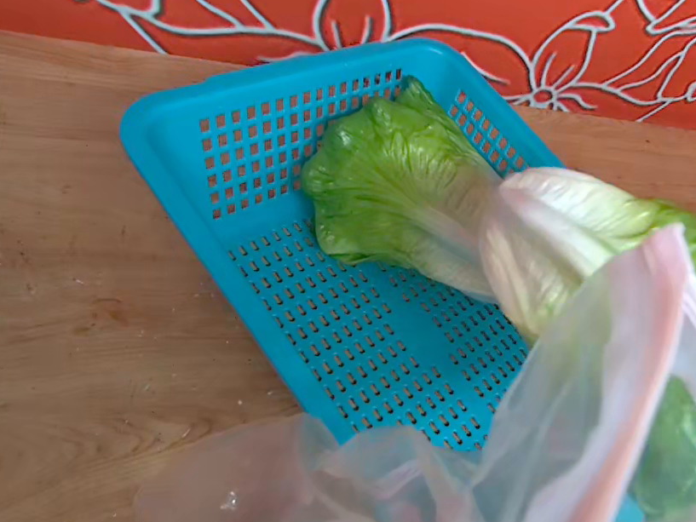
Pixel (231, 402) closer than 0.25 metres to the lens?
=> No.
Which sits further from the lens, pixel (164, 95) or pixel (300, 280)?
=> Pixel (300, 280).
Depth estimate for pixel (118, 209), please. Report lengths in m.
=> 0.462 metres.
Is pixel (77, 368) further away from the camera than pixel (584, 98)?
=> No.
Please give distance of pixel (164, 95) from pixel (118, 209). Report lengths in m.
=> 0.109 metres.
